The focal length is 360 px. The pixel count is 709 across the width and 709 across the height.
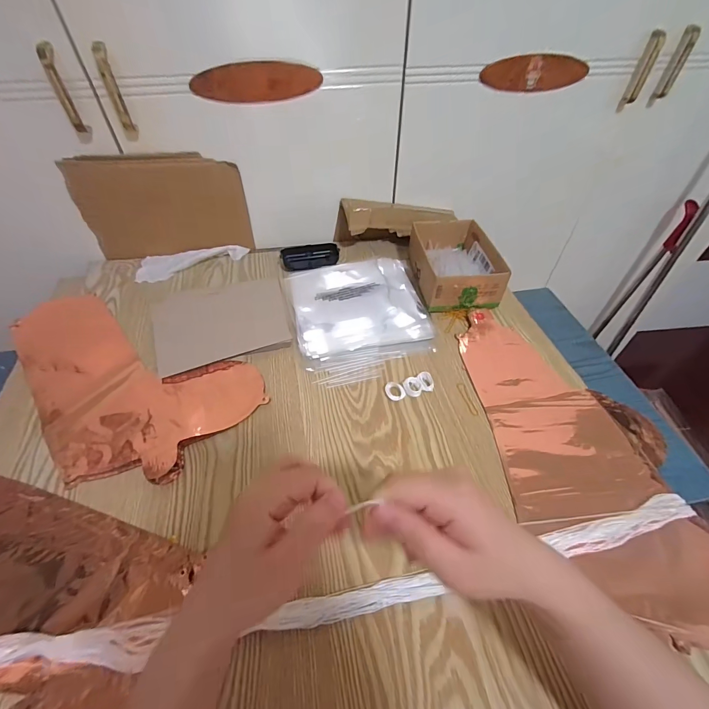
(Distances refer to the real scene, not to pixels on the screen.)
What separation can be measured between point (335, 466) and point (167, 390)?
26.0 centimetres

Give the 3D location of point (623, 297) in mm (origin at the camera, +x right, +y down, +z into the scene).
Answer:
(800, -169, 1059)

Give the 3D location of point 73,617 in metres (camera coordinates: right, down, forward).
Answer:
(-0.257, 0.240, 0.325)

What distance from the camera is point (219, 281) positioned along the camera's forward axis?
0.666 meters

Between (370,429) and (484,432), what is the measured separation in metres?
0.146

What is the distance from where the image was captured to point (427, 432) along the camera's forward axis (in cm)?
45.6

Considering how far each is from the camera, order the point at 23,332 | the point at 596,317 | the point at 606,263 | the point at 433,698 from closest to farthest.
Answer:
the point at 433,698 → the point at 23,332 → the point at 606,263 → the point at 596,317

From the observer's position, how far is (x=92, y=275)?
0.667m

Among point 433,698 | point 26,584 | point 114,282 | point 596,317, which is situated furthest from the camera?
point 596,317

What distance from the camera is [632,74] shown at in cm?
65.1

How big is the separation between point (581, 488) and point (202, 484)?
0.435 metres

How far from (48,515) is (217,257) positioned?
0.498 m

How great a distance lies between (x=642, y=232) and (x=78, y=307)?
1.307m

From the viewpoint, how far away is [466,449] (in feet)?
1.445

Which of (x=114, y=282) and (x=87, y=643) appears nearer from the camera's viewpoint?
(x=87, y=643)

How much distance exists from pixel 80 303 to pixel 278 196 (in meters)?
0.396

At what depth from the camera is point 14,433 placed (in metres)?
0.446

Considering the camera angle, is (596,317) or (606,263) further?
(596,317)

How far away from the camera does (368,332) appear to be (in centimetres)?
56.8

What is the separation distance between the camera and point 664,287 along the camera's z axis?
2026 mm

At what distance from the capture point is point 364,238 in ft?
2.452

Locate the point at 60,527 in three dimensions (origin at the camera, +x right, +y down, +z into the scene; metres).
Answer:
(-0.310, 0.182, 0.374)

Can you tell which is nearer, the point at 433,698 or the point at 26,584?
the point at 433,698
